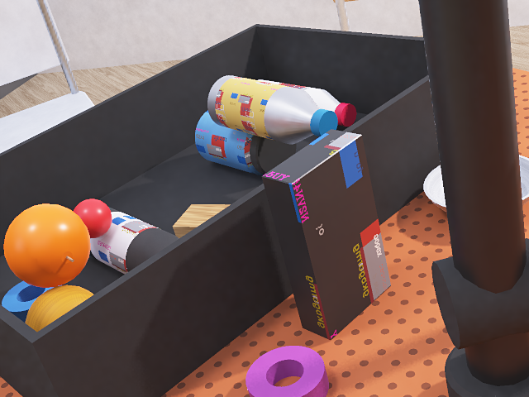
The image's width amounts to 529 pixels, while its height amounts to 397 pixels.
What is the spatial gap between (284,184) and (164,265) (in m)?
0.124

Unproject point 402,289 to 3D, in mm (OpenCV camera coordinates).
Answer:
(130, 86, 724)

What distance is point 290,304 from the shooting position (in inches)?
29.32

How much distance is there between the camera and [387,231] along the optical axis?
816 mm

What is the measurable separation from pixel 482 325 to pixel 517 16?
3345mm

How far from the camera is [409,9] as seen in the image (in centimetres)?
372.6

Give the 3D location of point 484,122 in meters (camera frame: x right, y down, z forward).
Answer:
(0.126, -0.043, 0.442)

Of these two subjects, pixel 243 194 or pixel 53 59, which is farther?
pixel 53 59

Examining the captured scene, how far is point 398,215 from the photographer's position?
0.838 m

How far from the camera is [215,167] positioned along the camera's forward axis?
1.043 meters

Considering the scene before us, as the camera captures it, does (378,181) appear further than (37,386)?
Yes

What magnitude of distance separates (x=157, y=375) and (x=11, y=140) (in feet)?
6.463

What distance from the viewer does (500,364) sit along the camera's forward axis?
1.759 feet

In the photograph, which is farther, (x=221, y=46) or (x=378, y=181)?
(x=221, y=46)

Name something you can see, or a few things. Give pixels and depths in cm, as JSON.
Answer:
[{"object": "bottle", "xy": [268, 110], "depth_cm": 85.5}, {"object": "box", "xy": [328, 231], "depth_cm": 65.2}]

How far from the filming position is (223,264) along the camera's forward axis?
0.688 metres

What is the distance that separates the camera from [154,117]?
107.5cm

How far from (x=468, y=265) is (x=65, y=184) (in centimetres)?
64.0
